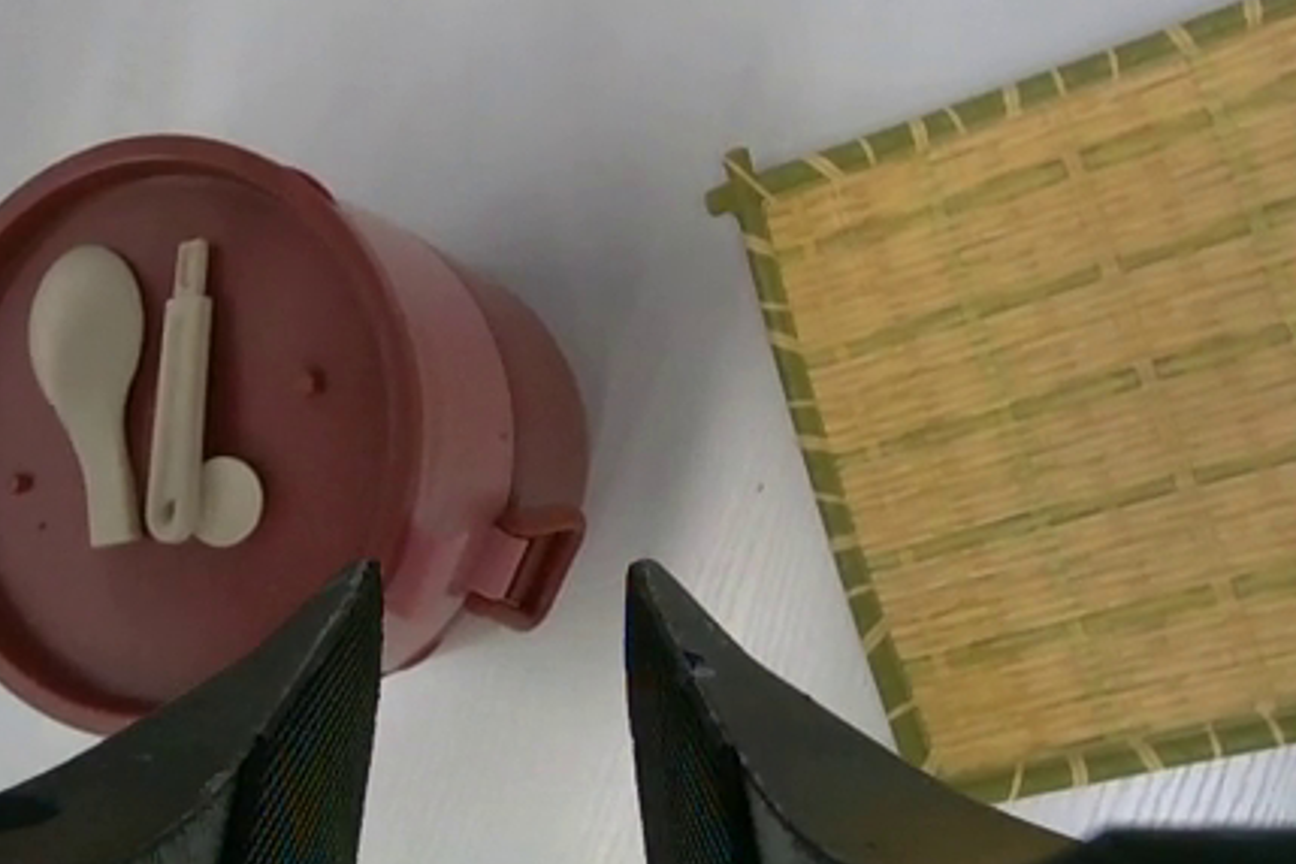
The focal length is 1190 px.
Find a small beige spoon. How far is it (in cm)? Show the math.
Position in the image: (86, 315)
Endpoints: (86, 246), (86, 506)
Apparent size = 506 - 246 = 260 px
Real size: about 6.5 cm
Depth = focal length * real size / apparent size = 1190 * 6.5 / 260 = 29.8 cm
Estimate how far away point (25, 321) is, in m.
0.305
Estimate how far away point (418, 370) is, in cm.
26.5
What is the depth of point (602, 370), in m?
0.419
